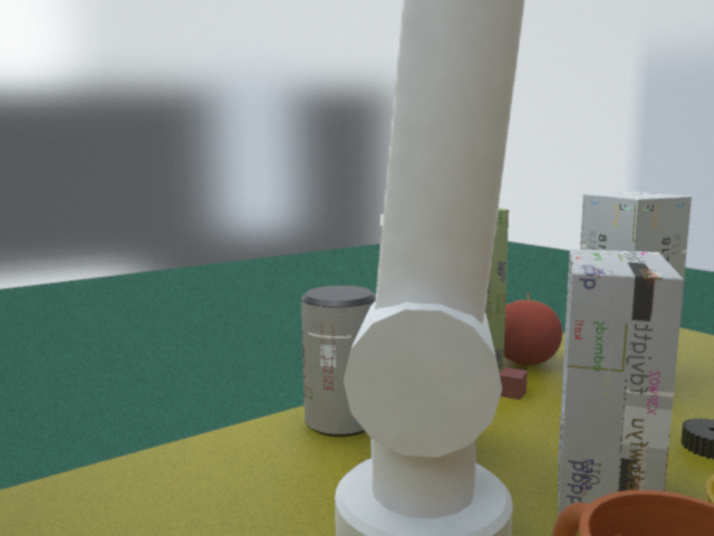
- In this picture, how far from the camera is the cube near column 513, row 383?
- 62.4 cm
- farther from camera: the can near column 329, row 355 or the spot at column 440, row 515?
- The can near column 329, row 355
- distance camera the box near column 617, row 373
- 38.5 cm
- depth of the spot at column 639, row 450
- 39.0 cm
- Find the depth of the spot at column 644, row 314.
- 37.5 cm
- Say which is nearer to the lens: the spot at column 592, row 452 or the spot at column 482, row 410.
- The spot at column 482, row 410
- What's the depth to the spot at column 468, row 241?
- 33.8 cm
